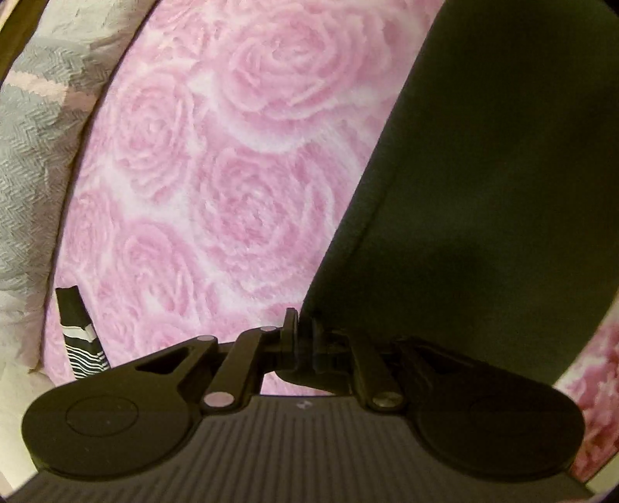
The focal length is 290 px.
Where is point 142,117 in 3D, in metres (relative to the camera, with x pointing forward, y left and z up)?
(0.230, 0.161, 0.131)

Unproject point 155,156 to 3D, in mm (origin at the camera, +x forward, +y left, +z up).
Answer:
(226, 135, 85)

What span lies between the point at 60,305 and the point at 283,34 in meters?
0.435

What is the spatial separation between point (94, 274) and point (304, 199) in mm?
272

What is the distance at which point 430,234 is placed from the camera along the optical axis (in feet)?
0.484

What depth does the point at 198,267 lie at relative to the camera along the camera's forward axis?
0.716ft

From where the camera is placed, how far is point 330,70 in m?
0.170

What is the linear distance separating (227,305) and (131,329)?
141 mm

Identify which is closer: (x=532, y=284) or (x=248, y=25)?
(x=532, y=284)

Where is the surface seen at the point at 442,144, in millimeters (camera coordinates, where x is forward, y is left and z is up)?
(138, -74, 58)

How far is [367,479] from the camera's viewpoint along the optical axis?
3.7 centimetres

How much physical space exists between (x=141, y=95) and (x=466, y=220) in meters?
0.307

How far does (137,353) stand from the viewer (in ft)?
0.858

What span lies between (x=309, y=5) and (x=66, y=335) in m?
0.491

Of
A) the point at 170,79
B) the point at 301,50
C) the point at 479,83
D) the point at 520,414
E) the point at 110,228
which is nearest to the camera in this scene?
the point at 520,414

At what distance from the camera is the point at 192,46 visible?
8.08 inches

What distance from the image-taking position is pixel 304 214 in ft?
0.609

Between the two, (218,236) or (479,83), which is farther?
(218,236)

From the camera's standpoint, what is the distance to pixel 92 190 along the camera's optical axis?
26.7 cm

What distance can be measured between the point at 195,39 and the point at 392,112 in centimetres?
19.9

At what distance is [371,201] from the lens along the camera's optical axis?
0.152 meters

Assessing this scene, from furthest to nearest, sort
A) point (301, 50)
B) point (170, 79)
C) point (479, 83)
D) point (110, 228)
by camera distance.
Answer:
point (110, 228) → point (170, 79) → point (301, 50) → point (479, 83)

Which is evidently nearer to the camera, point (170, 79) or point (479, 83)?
point (479, 83)
